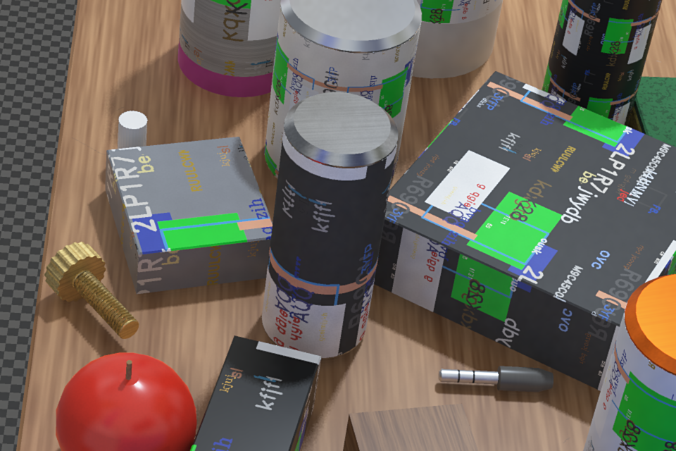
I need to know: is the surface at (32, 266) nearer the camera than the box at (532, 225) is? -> No
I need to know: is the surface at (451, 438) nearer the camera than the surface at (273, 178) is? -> Yes
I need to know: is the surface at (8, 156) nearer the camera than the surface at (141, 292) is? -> No
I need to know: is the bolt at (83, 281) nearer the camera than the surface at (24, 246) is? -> Yes
